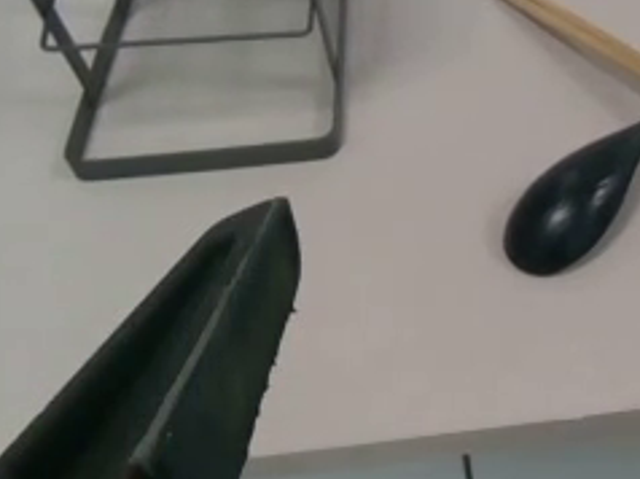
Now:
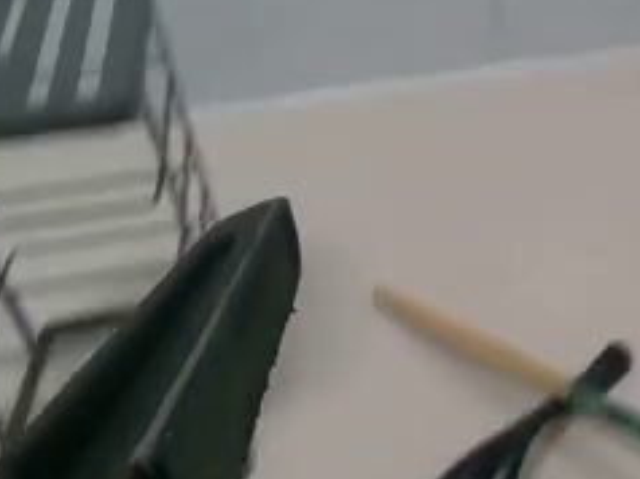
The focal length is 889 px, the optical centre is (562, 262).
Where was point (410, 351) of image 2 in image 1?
[519, 40]
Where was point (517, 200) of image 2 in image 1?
out of view
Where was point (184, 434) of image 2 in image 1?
on the gripper
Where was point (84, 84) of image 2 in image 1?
out of view
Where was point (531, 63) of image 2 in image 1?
out of view
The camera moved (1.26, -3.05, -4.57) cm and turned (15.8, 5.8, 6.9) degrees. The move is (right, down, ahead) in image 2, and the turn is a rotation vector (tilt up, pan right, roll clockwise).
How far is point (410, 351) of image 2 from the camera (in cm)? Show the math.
Match in image 1: (519, 40)
Lens distortion: small
Corrected for the turn = (519, 40) rotated by (-15.8, -5.8, -6.9) degrees = (419, 300)
Parallax in y = 300 - 351 = -51 px
Pixels from centre = 300 - 262 = 38 px
Depth = (focal length · move down - pixels from centre · move ahead) / parallax = (889 · (-3.05) - 38 · (-4.57)) / (-51) = (-2711.45 - (-173.66)) / (-51) = -2537.79 / (-51) = 49.8 cm
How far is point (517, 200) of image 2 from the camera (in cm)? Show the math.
Match in image 1: out of view, so can't triangulate
Depth ≈ 63.9 cm
